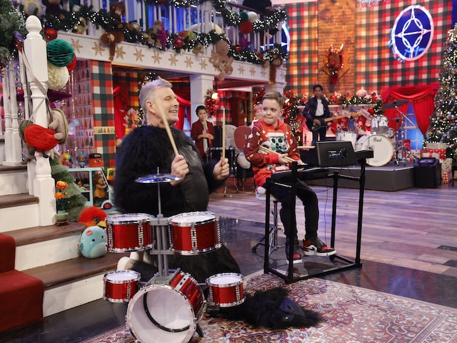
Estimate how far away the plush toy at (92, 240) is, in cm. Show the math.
Edges: (92, 225), (92, 258)
True size ~ 23.7 cm
Size in pixels = 258 - 225 = 33 px
Focal length ~ 420 px
Distance from the camera = focal length * true size / size in pixels = 420 * 23.7 / 33 = 301.6 cm
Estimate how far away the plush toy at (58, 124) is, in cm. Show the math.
Edges: (58, 108), (58, 144)
True size ~ 27.7 cm
Size in pixels = 144 - 108 = 36 px
Distance from the camera = focal length * true size / size in pixels = 420 * 27.7 / 36 = 323.2 cm
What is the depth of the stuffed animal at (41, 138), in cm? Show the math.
Edges: (24, 140), (58, 140)
True size ~ 24.6 cm
Size in pixels = 58 - 24 = 34 px
Distance from the camera = focal length * true size / size in pixels = 420 * 24.6 / 34 = 303.9 cm
